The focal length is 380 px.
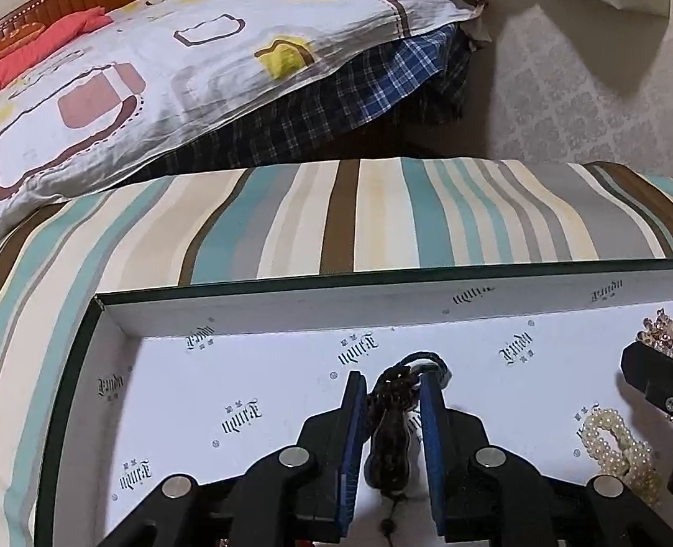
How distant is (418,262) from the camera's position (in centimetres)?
18.6

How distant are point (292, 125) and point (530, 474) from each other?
58.7cm

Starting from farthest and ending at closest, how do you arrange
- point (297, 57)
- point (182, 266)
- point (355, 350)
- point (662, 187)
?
point (297, 57) → point (662, 187) → point (182, 266) → point (355, 350)

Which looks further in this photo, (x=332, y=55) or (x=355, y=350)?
(x=332, y=55)

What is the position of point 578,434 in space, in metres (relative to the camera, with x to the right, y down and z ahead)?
(0.097, 0.066, 0.124)

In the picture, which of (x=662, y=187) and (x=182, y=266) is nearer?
(x=182, y=266)

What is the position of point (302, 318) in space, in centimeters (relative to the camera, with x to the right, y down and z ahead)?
(-1.5, 1.9, 16.7)

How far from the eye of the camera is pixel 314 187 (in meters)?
0.261

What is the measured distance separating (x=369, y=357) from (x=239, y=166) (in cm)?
45.4

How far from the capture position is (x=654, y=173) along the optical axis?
54.2cm

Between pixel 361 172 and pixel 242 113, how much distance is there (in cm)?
27.7

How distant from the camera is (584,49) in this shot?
20.35 inches

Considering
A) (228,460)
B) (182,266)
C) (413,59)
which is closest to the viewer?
(228,460)

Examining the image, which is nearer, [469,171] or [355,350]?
[355,350]

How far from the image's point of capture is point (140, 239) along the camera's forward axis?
23.7 centimetres

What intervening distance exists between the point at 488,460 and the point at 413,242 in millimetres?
139

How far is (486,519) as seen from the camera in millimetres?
57

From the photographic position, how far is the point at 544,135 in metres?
0.714

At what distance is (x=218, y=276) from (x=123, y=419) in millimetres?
89

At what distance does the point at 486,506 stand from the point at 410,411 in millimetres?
79

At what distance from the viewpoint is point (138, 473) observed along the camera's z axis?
0.135 metres

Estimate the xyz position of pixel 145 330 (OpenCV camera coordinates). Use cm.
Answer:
(-9.8, 2.8, 17.7)

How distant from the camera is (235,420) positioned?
14.8cm
